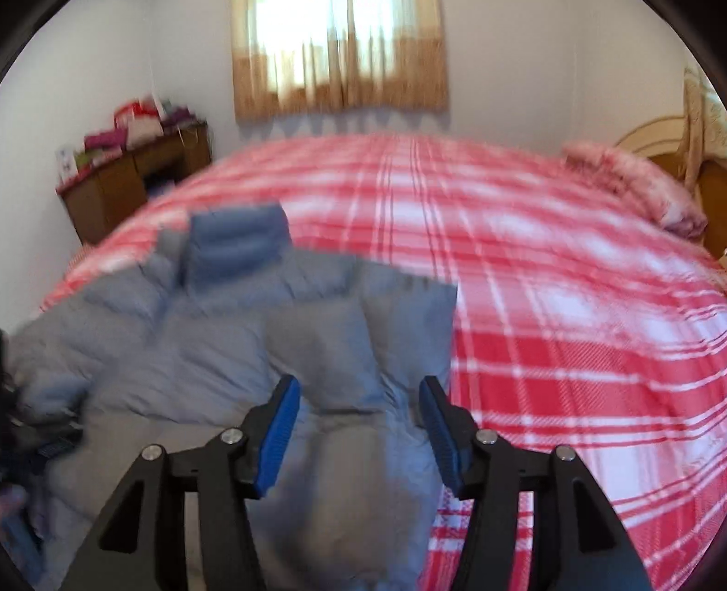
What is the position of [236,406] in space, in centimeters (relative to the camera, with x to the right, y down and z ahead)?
(-7.2, 6.3, 14.1)

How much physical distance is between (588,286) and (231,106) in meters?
2.29

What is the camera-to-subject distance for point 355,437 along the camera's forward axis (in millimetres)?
130

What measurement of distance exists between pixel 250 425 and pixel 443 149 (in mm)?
892

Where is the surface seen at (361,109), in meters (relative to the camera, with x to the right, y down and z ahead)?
(-0.003, -1.237, 1.582)

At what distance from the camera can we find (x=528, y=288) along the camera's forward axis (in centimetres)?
24.9

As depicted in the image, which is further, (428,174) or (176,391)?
(428,174)

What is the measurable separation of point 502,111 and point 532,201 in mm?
1547

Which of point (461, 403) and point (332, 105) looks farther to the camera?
point (332, 105)

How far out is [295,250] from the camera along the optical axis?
0.886ft

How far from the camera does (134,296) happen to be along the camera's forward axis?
0.23m

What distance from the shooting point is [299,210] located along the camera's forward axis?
0.41 m

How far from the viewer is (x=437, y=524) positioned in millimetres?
107

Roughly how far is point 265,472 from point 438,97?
194.0 cm

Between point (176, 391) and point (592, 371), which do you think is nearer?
point (176, 391)

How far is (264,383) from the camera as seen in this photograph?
0.15 metres

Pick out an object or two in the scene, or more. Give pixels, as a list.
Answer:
- headboard [665,163]
- pink pillow [640,184]

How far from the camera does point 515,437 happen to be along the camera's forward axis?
143 millimetres
